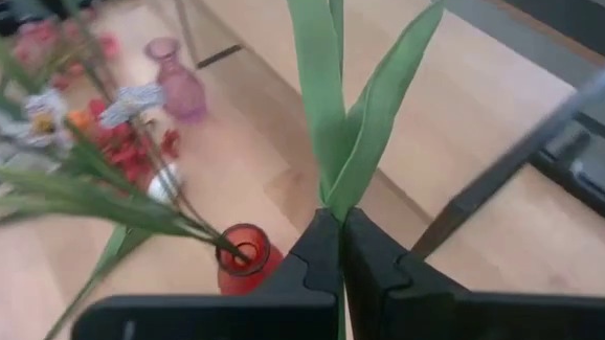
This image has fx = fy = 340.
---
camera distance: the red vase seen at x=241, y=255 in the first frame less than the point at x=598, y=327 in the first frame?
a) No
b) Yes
a
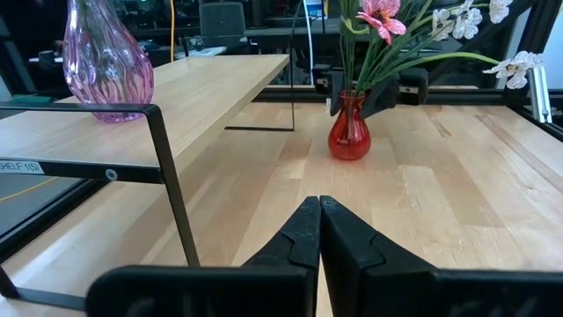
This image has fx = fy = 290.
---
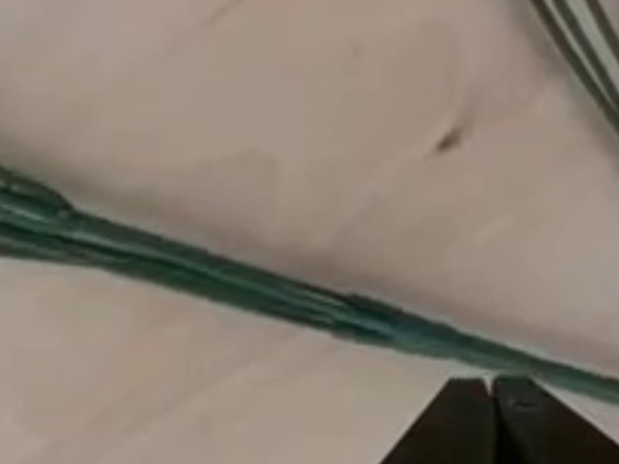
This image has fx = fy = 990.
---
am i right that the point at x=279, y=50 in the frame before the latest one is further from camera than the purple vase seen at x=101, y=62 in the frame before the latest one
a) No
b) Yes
b
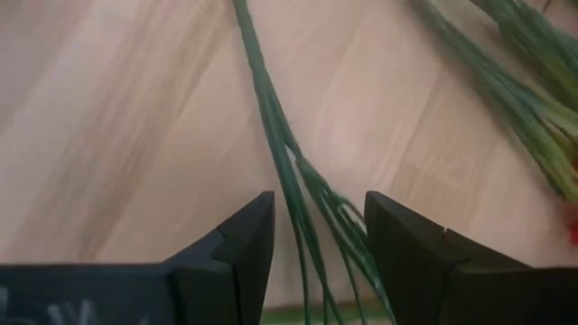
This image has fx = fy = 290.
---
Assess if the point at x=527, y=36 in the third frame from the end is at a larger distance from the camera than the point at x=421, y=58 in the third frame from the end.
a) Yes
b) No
a
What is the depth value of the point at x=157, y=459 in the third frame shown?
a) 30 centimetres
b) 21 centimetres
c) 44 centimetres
b
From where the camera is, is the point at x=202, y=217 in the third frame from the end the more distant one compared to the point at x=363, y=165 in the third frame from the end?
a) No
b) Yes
a
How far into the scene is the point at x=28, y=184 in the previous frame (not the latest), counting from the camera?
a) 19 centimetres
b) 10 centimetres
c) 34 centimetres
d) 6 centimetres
a
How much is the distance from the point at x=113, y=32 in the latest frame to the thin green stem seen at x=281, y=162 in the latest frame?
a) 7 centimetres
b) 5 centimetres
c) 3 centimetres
a
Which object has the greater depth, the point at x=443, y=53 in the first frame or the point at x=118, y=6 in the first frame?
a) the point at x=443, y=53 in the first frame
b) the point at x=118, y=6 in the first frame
b
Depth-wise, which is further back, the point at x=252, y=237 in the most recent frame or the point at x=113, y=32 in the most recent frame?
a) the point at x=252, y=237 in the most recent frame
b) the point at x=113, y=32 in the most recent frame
b
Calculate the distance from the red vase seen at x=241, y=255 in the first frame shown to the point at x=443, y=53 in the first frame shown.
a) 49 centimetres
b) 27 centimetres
b
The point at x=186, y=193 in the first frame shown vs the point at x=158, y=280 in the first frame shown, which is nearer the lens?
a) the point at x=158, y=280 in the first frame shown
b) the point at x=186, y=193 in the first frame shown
a
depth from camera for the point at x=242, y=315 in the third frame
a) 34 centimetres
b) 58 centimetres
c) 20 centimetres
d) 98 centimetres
c
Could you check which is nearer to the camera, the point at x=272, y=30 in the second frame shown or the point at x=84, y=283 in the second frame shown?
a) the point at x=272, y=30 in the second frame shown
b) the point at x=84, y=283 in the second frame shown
b
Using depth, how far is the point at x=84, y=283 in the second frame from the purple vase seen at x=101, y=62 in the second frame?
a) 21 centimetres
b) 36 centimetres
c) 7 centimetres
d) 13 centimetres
a
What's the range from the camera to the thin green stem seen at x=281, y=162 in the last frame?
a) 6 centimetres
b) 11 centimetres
b
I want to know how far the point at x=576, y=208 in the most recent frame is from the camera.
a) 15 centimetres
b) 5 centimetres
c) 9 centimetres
a
